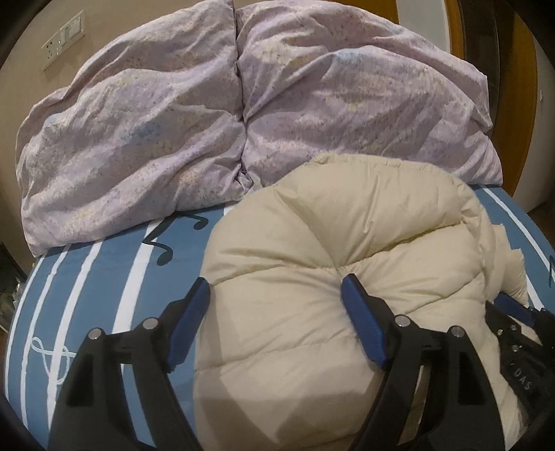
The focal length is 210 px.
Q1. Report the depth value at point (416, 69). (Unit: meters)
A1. The depth is 0.195 m.

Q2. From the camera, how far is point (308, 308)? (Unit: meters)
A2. Close to 0.100 m.

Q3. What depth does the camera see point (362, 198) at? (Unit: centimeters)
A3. It's about 12.9 cm away.

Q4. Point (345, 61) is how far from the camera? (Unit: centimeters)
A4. It's 20.3 cm away.

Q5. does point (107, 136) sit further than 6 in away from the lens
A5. yep

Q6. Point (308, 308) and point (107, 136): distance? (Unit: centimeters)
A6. I get 35.5 cm.

